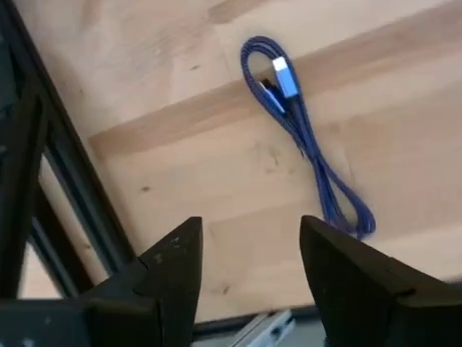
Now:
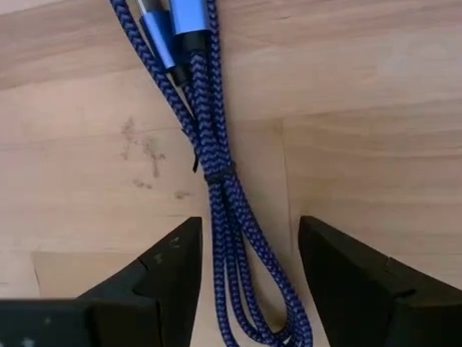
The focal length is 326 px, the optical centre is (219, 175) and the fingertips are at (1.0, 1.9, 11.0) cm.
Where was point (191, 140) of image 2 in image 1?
[297, 143]
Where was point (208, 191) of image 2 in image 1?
[310, 164]
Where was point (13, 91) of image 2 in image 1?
[189, 139]
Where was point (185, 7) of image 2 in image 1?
[287, 85]
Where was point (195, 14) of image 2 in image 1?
[292, 87]
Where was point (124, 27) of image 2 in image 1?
[257, 97]
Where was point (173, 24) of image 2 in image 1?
[282, 94]
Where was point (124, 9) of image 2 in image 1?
[256, 89]
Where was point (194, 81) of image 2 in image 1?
[296, 115]
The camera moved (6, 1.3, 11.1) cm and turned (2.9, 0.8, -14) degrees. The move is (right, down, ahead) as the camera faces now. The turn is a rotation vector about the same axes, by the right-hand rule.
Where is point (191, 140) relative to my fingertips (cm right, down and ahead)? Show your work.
Match in image 1: (297, 143)
Lens distortion: small
Corrected for the turn = (297, 143) rotated by (-2.9, -0.8, 14) degrees = (295, 179)
Disparity in x = 295 - 191 = 104 px
Pixels from centre = 295 - 219 = 76 px
Depth = (focal length · move right - pixels from centre · move ahead) / disparity = (326 · 6 - 76 · 11.1) / 104 = (1956 - 843.6) / 104 = 1112.4 / 104 = 10.7 cm
Right of the camera = (x - centre x) · depth / focal length = (191 - 219) · 10.7 / 326 = -0.9 cm
Down from the camera = (y - centre y) · depth / focal length = (140 - 175) · 10.7 / 326 = -1.1 cm
Offset = (right, down, depth) - fingertips = (-0.9, -1.1, 10.7) - (1.0, 1.9, 11.0) = (-1.9, -3.0, -0.3) cm
Between the fingers? no
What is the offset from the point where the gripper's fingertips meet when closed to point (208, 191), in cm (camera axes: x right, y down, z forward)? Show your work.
Match in image 1: (310, 164)
Lens distortion: small
Corrected for the turn = (310, 164) rotated by (-2.9, -0.8, 14) degrees = (303, 202)
Disparity in x = 303 - 208 = 95 px
Pixels from centre = 303 - 219 = 84 px
Depth = (focal length · move right - pixels from centre · move ahead) / disparity = (326 · 6 - 84 · 11.1) / 95 = (1956 - 932.4) / 95 = 1023.6 / 95 = 10.8 cm
Right of the camera = (x - centre x) · depth / focal length = (208 - 219) · 10.8 / 326 = -0.4 cm
Down from the camera = (y - centre y) · depth / focal length = (191 - 175) · 10.8 / 326 = 0.5 cm
Offset = (right, down, depth) - fingertips = (-0.4, 0.5, 10.8) - (1.0, 1.9, 11.0) = (-1.4, -1.4, -0.2) cm
Between the fingers? maybe
